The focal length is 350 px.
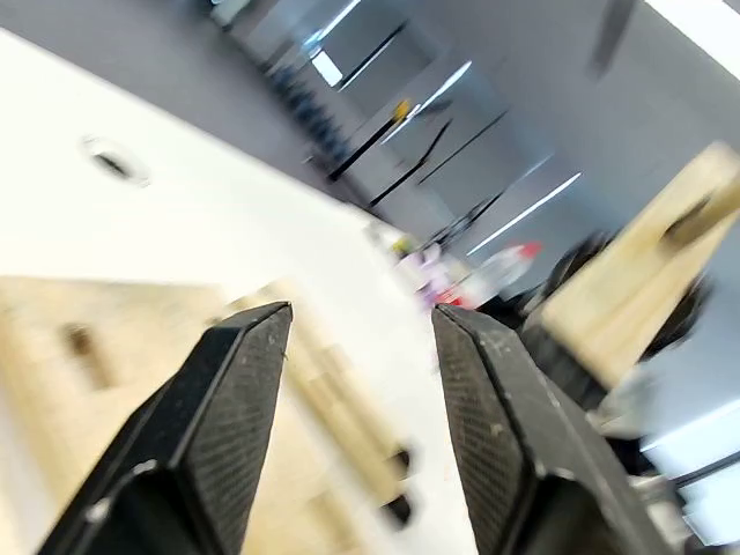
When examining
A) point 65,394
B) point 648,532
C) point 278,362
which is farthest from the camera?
point 65,394

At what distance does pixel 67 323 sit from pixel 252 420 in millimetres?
173

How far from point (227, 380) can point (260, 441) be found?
0.082ft

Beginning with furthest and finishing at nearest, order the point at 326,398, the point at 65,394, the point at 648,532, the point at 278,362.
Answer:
the point at 326,398 → the point at 65,394 → the point at 278,362 → the point at 648,532

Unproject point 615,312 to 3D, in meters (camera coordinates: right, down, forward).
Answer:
(0.136, 0.009, 0.195)

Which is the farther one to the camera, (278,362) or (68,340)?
(68,340)

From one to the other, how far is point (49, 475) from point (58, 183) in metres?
0.228

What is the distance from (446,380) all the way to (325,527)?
7.91 inches

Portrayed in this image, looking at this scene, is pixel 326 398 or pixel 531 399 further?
pixel 326 398

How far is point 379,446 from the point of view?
13.54 inches

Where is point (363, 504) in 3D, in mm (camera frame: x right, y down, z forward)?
(-6, 183, 307)

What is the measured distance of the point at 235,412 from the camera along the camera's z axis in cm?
6.6

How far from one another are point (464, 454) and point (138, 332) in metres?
0.213

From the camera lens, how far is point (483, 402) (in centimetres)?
6.4

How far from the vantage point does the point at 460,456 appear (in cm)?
7.6

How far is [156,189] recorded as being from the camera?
1.183 ft

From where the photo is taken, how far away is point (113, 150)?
1.123ft

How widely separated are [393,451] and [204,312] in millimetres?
230

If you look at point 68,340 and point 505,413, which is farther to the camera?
point 68,340

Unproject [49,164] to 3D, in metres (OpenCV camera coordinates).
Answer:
(-0.249, -0.102, 0.269)

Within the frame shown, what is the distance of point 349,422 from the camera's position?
33.5 cm

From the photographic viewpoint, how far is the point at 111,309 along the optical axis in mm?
210

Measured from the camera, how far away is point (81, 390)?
16.9cm
